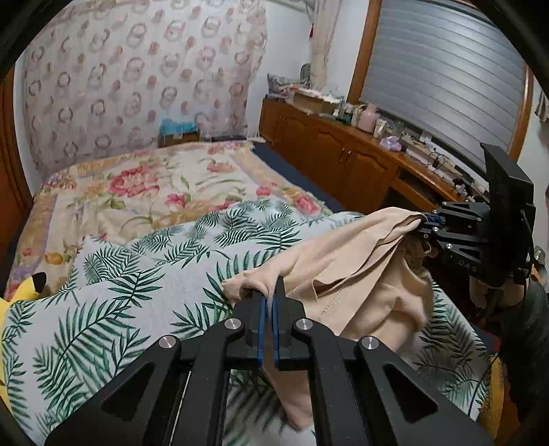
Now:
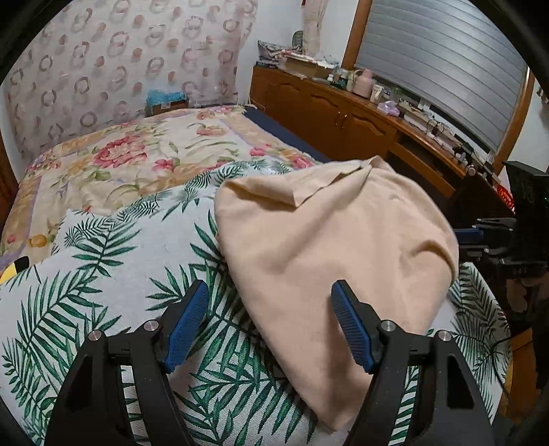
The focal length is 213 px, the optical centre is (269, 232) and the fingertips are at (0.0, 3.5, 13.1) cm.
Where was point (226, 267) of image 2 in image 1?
[230, 307]
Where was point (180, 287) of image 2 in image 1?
[195, 318]
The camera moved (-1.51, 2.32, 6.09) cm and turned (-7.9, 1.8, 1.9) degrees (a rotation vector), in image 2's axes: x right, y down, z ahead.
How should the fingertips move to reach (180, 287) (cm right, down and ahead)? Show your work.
Match in image 1: (195, 318)
Lens distortion: too large to triangulate
Depth by eye ≈ 13.7 cm
Right of the camera ≈ -6.2 cm
Down from the camera ≈ 3.9 cm
Offset = (right, down, depth) − fingertips = (-6.2, 3.9, 13.7) − (0.0, 3.5, 13.1) = (-6.2, 0.4, 0.6) cm
Between the fingers? no
